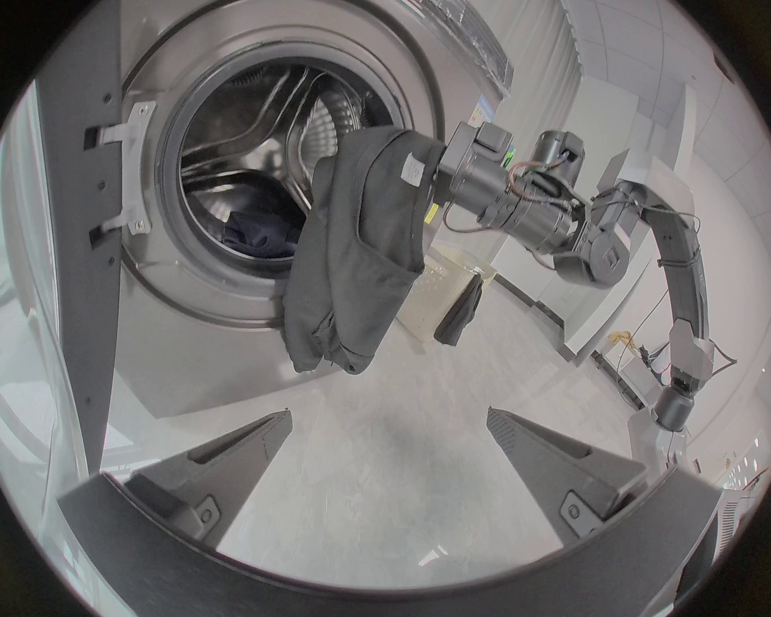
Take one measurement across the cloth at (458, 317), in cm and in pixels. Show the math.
Actual size ≈ 26.4 cm
Opposite edges: (442, 343), (482, 280)
Size in the image = sqrt((482 - 442)^2 + (343 - 280)^2) = 75 px
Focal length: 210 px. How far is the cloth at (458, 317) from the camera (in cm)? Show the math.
Depth = focal length * actual size / size in the image = 210 * 26.4 / 75 = 73.9 cm
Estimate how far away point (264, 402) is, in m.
0.421
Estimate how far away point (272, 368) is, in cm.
38.5
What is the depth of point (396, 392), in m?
0.602
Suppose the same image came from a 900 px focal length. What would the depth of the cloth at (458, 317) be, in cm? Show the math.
Depth = focal length * actual size / size in the image = 900 * 26.4 / 75 = 316.8 cm
